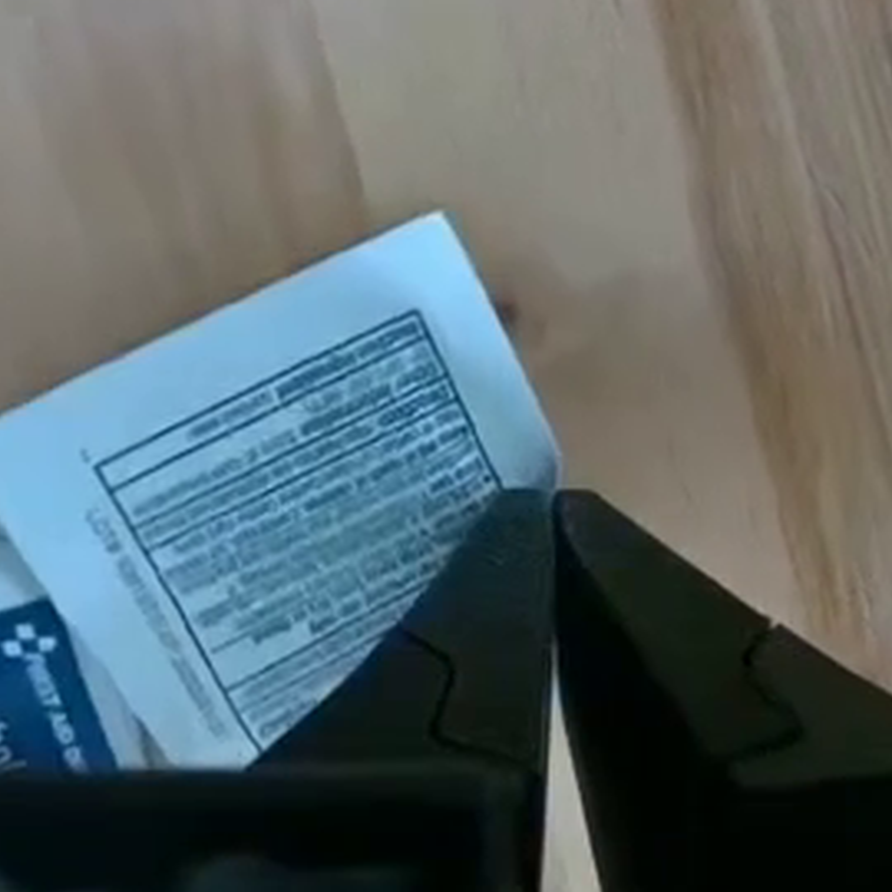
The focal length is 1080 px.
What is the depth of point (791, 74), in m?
0.11
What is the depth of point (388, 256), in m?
0.11
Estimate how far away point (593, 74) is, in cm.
10.6
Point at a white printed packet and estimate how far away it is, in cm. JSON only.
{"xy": [246, 483], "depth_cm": 10.6}
